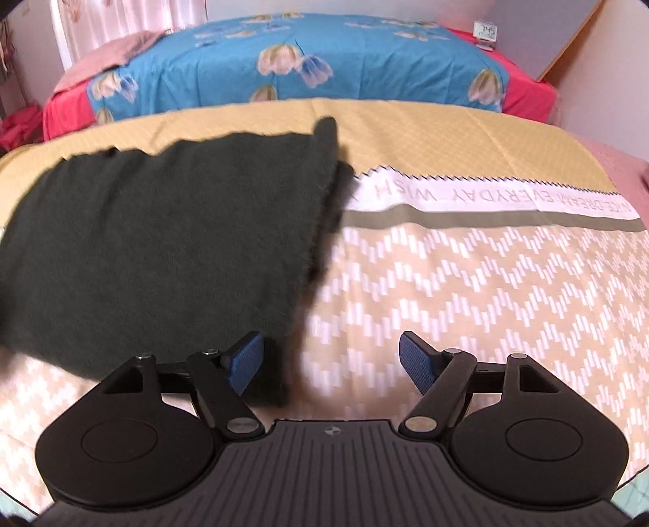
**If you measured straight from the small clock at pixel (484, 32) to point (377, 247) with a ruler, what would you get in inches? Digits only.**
46.8

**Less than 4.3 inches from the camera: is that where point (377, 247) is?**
no

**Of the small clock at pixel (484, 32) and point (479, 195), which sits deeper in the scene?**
small clock at pixel (484, 32)

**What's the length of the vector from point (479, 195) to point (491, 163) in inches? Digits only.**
2.8

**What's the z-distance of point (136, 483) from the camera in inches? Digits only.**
1.3

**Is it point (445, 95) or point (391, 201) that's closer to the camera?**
point (391, 201)

